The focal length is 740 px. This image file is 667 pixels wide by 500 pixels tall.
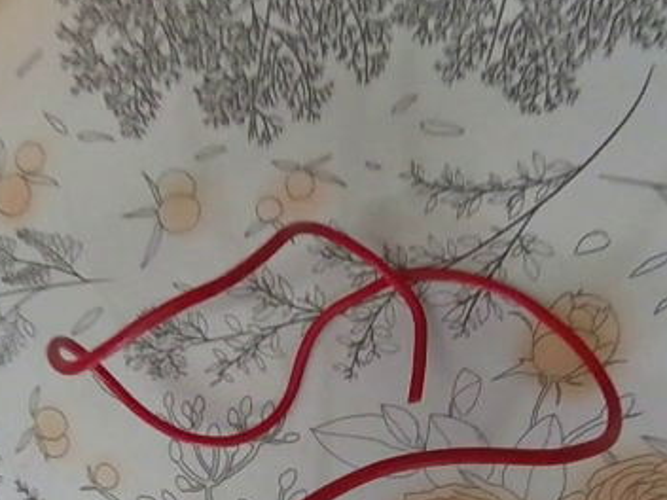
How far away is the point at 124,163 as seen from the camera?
179 mm

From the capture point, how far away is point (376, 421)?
0.542ft

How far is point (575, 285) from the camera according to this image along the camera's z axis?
0.509 ft

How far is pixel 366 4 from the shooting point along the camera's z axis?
16.4 centimetres

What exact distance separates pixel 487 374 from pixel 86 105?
115mm

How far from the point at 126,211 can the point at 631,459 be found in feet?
0.414

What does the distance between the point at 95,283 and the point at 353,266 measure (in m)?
0.066

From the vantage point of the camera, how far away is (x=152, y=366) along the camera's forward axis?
17.8 centimetres

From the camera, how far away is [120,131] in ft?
0.587

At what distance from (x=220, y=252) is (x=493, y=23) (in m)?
0.077

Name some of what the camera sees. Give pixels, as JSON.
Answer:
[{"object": "red cable", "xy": [304, 232]}]

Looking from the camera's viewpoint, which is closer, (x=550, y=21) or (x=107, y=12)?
(x=550, y=21)

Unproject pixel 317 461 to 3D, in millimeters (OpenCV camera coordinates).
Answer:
(-4, 49, 169)

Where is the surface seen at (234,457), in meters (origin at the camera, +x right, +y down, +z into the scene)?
(-0.024, 0.050, 0.173)

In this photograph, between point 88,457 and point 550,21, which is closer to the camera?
point 550,21

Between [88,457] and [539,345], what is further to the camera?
[88,457]

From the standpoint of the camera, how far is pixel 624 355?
0.153 m

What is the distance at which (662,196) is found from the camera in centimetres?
15.1
